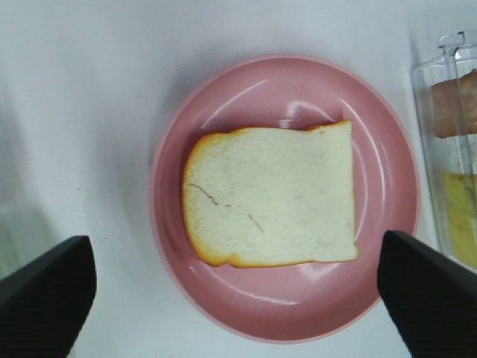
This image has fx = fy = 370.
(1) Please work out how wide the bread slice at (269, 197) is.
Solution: Something like 5.0 in.
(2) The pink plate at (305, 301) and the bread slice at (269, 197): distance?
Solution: Roughly 3.7 in.
